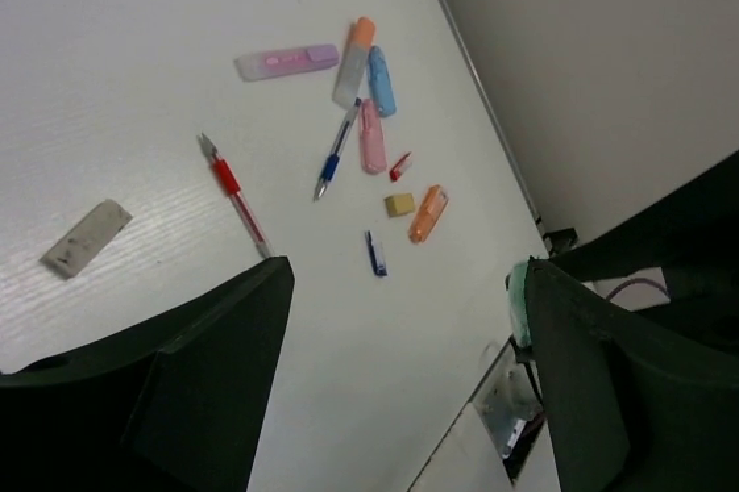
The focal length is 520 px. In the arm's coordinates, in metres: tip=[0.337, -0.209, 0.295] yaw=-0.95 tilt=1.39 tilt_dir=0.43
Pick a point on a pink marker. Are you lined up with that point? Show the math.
Pink marker: at (256, 66)
Where the gripper would land, going straight down: (90, 366)
Error right in the picture: about 0.067 m
Error up in the picture: about 0.268 m
Picture right, in the arm's axes = (cos(yaw), sin(yaw)) = (cos(-0.95), sin(-0.95)) = (0.582, -0.813)
Picture up, in the arm's axes = (-sin(yaw), cos(yaw)) = (0.813, 0.582)
Move = error right * picture right + error up * picture up = 0.067 * (0.582, -0.813) + 0.268 * (0.813, 0.582) = (0.257, 0.102) m
New position = tip + move = (0.337, -0.209) + (0.257, 0.102) = (0.594, -0.107) m
Distance to move = sqrt(0.257^2 + 0.102^2) = 0.277 m
Lined up (within 0.02 m)? 0.277 >= 0.02, so no
